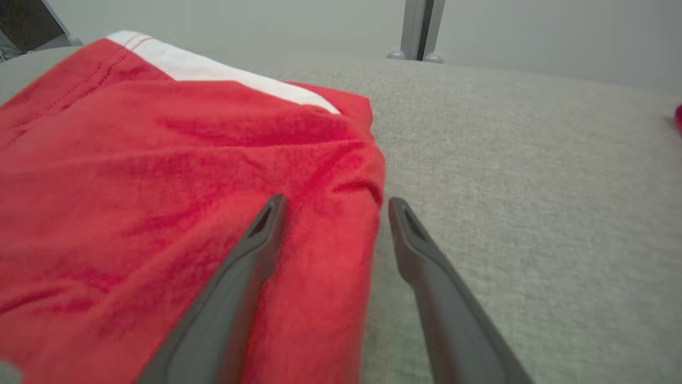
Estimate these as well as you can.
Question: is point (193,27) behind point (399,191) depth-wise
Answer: Yes

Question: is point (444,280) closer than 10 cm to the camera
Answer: Yes

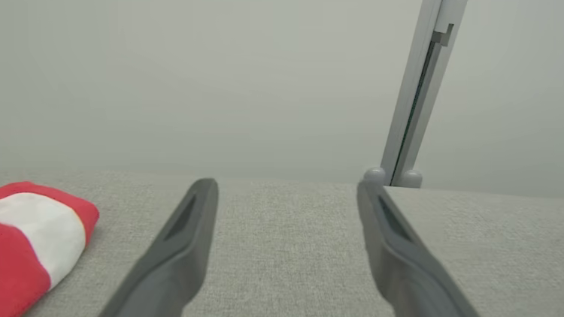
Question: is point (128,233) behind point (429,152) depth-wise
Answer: No

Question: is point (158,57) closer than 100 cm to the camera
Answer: Yes

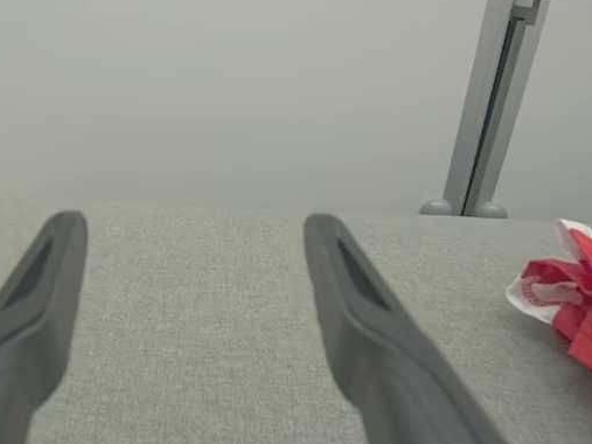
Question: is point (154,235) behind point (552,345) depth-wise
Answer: Yes

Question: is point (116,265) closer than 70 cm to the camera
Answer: Yes

